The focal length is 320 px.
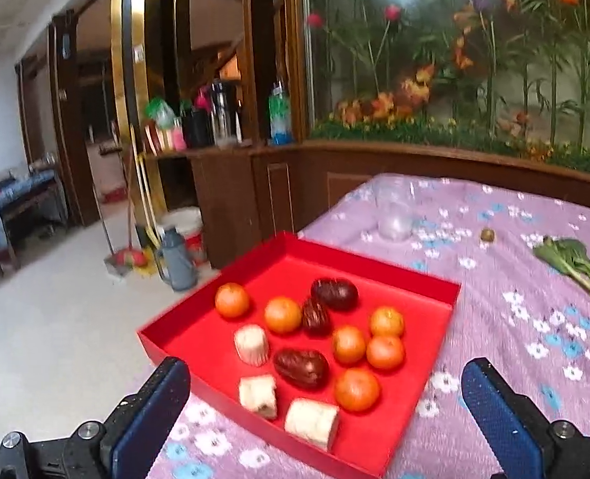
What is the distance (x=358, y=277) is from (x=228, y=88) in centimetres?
172.8

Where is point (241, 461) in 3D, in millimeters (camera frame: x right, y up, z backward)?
(-43, -156, -189)

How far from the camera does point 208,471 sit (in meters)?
0.180

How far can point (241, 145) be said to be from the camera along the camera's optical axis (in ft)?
5.385

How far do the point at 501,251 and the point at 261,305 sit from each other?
1.199ft

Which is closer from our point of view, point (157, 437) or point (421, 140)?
point (157, 437)

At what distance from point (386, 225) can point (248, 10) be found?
150.8cm

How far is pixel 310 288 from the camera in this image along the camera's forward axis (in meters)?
0.370

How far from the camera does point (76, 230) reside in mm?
3036

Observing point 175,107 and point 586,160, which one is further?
point 175,107

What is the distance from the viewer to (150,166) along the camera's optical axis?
6.399ft

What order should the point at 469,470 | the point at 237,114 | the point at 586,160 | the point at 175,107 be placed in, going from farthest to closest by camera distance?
the point at 175,107
the point at 237,114
the point at 586,160
the point at 469,470

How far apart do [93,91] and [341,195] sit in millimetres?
4203

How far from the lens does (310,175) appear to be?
1.607 metres

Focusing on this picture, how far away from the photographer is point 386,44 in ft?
4.057

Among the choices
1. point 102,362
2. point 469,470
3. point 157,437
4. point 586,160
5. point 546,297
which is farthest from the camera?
point 102,362

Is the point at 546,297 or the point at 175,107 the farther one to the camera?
the point at 175,107

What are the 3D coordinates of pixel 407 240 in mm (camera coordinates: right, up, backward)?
(175, -1, -484)

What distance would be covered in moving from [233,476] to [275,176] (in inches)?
59.27

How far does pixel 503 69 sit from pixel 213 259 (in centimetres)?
187.6

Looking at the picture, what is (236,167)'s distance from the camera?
1.588 metres

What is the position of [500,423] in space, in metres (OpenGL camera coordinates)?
(0.057, -0.051, -0.066)

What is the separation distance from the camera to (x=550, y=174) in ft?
3.439
